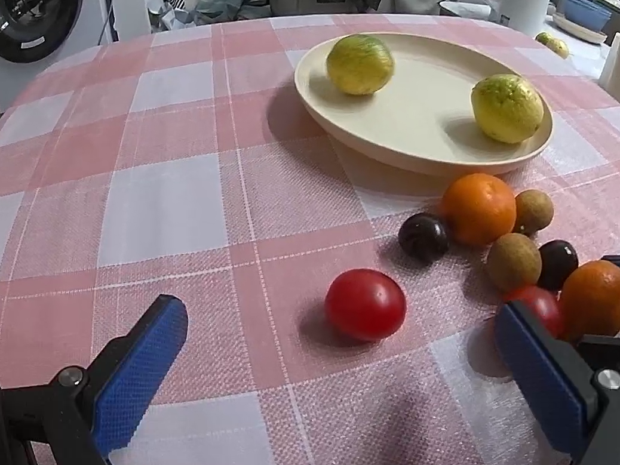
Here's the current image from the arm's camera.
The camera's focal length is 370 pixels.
[request] Given a 2 cm finger opening, is the red tomato at (364, 301) too wide? Write 1 for yes and 0 for no.
[reply] 1
[request] The direction from the cream plate at (417, 126) to the orange fruit at (593, 301) in the image: down or up?
[reply] down
[request] Holding the camera still, in which sideways direction must the dark purple fruit at (424, 236) be moved to be centred in the image?
[reply] left
[request] For the red tomato at (364, 301) to end up at the orange fruit at (593, 301), does it shift right or left?
[reply] right
[request] In the wrist camera image, does the orange fruit at (593, 301) need to be moved right or left to be at the cream plate at (417, 126)?
[reply] left
